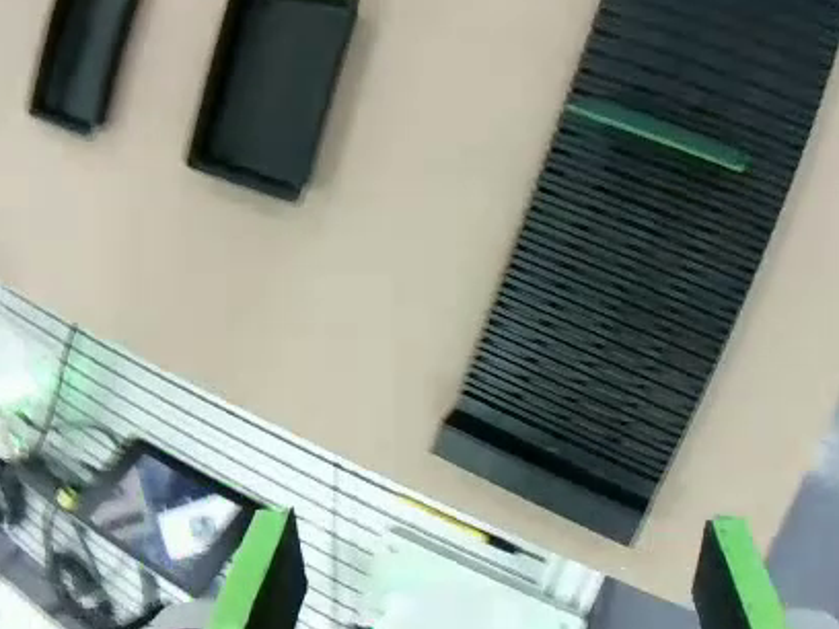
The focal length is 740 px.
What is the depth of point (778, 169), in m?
0.490
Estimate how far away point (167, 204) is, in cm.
69.4
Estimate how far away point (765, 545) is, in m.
0.553
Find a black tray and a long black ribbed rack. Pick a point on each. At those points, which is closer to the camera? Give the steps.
Black tray: at (280, 44), depth ~ 62.6 cm
Long black ribbed rack: at (720, 23), depth ~ 48.5 cm
Depths: 48.5 < 62.6
Closer: long black ribbed rack
